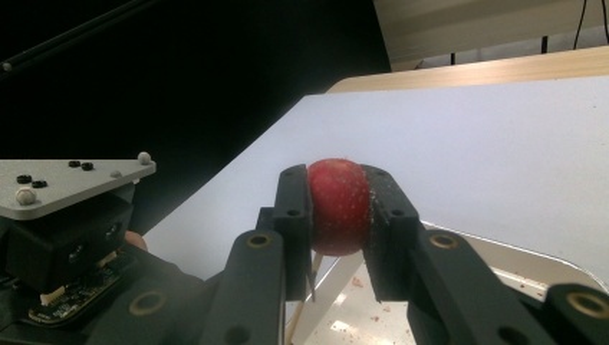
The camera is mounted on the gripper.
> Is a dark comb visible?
No.
> Estimate how far from the lens pixel (59, 304) is. (Unit: inches)
Around 5.2 inches.
